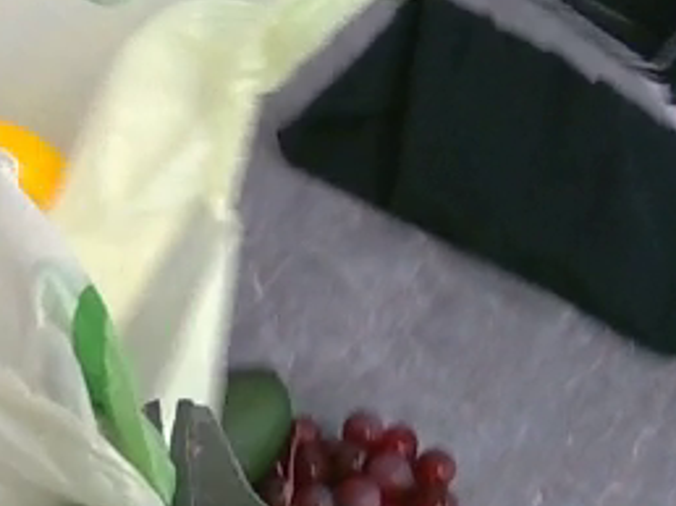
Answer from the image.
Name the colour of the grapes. Dark red
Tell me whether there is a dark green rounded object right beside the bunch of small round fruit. Yes, a dark green rounded object sits just to the left of the fruit.
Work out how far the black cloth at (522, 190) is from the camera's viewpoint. 73.5 cm
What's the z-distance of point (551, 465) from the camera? 66.8 cm
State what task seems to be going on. Bagging or unbagging groceries
